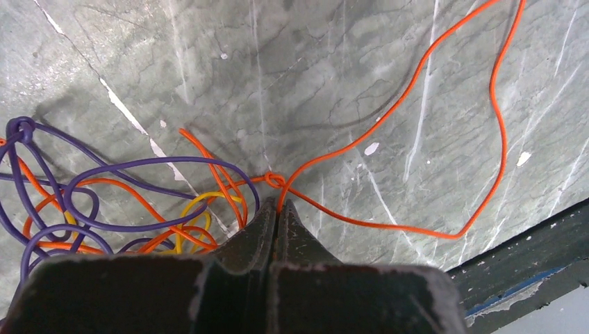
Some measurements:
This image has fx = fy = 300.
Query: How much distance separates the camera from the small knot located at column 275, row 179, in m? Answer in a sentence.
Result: It's about 0.145 meters away.
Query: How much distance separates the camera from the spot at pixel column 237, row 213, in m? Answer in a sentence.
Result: It's about 0.139 meters away.
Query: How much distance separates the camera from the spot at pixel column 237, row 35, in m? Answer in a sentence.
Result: It's about 0.111 meters away.
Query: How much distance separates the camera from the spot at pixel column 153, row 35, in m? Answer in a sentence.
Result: It's about 0.104 meters away.
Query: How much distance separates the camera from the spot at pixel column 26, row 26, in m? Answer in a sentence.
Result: It's about 0.095 meters away.
